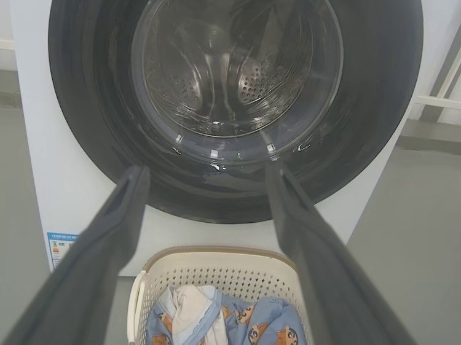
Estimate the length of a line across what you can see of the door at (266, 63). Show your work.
Real size ≈ 47.7 cm
Edge pixels: (49, 63), (419, 63)
Size in the image = 419 - 49 = 370 px
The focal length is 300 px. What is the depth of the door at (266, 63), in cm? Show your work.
Depth = focal length · real size / size in the image = 300 · 47.7 / 370 = 38.7 cm
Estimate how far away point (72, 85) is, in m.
0.393
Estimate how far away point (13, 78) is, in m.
1.283
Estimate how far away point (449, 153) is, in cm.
146.6
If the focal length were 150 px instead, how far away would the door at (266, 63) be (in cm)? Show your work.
Depth = focal length · real size / size in the image = 150 · 47.7 / 370 = 19.3 cm
